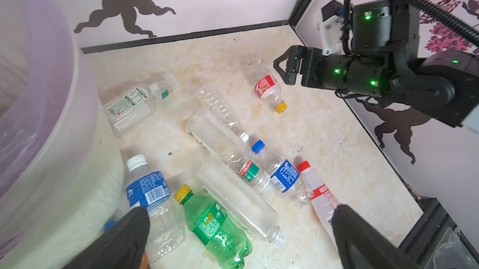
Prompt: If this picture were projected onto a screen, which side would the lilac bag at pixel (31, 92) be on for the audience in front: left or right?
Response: left

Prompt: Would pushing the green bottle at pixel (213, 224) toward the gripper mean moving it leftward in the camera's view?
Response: no

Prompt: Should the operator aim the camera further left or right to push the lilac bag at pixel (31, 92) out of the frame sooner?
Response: right

